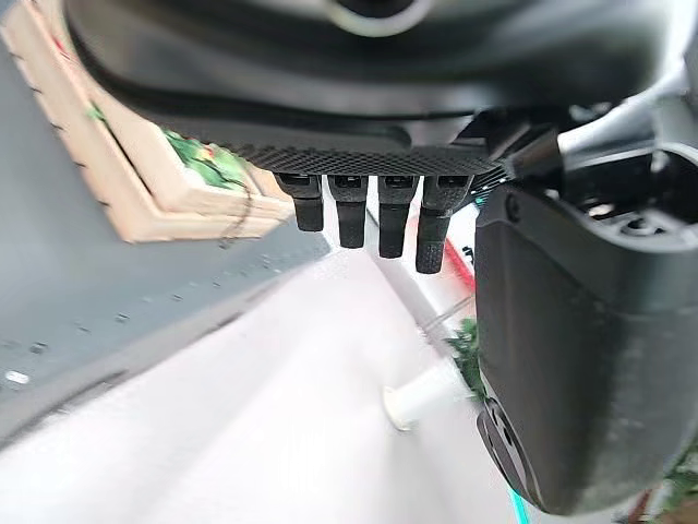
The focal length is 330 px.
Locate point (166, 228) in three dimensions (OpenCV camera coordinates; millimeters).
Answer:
(-268, -58, 447)

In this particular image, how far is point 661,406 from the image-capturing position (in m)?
0.06

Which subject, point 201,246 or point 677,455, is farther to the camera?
point 201,246

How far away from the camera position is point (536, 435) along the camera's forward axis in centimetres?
8.9

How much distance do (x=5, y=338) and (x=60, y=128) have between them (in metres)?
0.29

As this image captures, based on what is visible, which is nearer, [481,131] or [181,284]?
[481,131]

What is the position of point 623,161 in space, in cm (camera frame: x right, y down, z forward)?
(4.3, -1.8, 5.5)

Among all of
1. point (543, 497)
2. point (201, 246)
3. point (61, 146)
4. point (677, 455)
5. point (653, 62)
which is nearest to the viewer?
point (653, 62)

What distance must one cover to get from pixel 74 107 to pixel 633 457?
0.60 metres

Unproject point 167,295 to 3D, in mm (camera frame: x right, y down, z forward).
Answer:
(-284, 34, 476)

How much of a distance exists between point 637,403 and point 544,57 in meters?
0.06

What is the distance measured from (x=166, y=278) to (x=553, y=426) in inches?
21.02

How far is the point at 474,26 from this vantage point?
4.2 centimetres

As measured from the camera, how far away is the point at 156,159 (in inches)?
15.86

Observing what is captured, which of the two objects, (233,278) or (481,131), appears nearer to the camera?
(481,131)

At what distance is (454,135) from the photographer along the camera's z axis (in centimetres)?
6.0

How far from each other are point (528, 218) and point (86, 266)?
0.50 m

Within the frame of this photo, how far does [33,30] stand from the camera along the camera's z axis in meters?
0.42

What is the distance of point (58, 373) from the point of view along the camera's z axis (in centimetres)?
31.7

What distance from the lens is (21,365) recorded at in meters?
0.30

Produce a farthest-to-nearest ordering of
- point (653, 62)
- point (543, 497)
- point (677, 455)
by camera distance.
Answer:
1. point (543, 497)
2. point (677, 455)
3. point (653, 62)

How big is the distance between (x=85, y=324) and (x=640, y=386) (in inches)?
18.54

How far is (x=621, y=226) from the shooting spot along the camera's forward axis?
2.07 inches
